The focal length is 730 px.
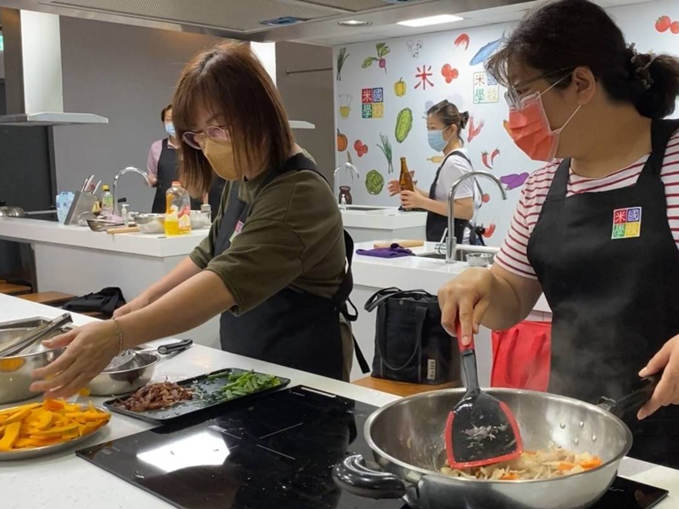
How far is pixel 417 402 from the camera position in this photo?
4.10 ft

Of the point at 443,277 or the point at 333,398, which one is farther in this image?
the point at 443,277

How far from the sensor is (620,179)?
1467mm

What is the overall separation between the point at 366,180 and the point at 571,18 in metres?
6.35

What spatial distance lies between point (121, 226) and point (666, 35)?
4.22 m

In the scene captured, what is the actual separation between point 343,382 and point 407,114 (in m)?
5.89

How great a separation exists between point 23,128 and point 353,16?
6195 mm

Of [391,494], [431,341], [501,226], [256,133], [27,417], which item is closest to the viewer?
[391,494]

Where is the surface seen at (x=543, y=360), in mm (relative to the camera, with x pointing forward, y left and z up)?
(2536, -712, -369)

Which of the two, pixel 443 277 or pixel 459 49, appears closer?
pixel 443 277

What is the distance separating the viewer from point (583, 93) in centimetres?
147

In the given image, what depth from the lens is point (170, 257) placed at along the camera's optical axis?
3899 millimetres

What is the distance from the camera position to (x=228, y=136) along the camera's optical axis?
69.7 inches

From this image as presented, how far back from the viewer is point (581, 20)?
4.77ft

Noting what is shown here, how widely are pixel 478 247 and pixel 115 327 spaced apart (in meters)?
2.75

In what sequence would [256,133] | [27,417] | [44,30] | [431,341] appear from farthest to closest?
[44,30], [431,341], [256,133], [27,417]

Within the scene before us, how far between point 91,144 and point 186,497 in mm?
6838

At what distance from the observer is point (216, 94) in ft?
5.66

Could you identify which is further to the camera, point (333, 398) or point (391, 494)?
point (333, 398)

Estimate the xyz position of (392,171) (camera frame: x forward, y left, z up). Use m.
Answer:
(7.52, -0.55, 0.86)

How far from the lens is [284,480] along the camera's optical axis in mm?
1176

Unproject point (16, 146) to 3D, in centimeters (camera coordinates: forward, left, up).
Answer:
(721, 316, 106)

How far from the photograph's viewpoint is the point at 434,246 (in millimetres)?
4052
